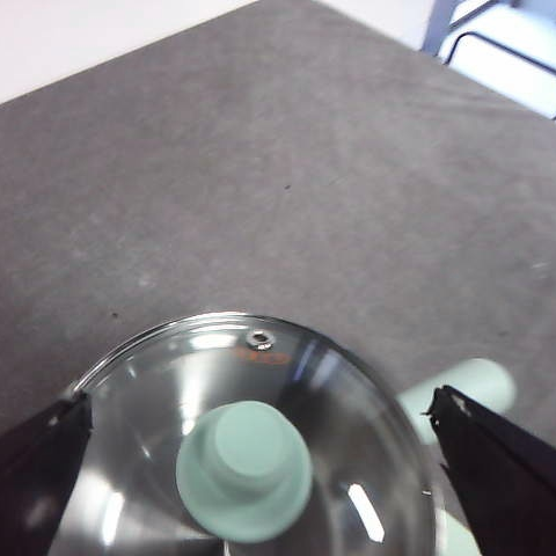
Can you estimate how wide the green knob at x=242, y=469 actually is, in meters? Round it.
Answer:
0.05 m wide.
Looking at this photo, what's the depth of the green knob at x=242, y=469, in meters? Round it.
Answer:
That's 0.17 m.
